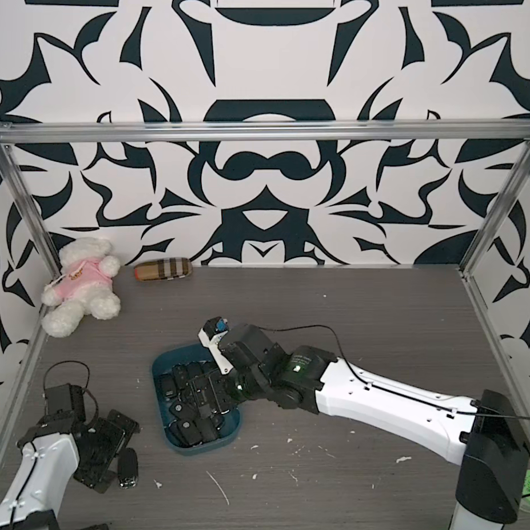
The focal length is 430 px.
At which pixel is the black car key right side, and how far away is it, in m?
(222, 402), 0.693 m
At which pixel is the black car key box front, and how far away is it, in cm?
(182, 432), 89.1 cm
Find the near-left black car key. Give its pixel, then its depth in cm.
(127, 468), 86.4 cm
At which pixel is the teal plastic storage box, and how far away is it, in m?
(167, 357), 0.967 m
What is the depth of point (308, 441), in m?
0.909
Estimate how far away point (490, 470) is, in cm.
43.6
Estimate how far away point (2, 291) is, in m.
1.009
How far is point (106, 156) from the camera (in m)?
0.999
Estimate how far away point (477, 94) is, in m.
0.908
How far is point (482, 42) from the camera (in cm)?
82.2
